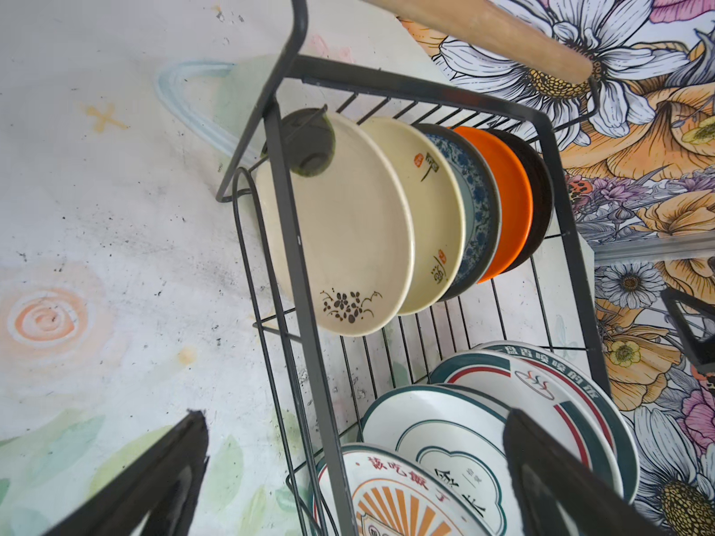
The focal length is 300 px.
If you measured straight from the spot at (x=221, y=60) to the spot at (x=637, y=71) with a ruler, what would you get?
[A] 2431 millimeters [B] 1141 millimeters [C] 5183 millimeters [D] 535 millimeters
D
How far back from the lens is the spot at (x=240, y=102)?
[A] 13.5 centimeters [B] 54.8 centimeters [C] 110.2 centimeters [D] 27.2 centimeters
D
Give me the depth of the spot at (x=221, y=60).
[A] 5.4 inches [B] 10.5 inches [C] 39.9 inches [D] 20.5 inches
B
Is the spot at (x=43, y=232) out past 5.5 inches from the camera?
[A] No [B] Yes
B
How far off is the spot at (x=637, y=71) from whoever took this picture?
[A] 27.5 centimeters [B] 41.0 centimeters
B
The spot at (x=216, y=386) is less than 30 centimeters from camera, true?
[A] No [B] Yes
B
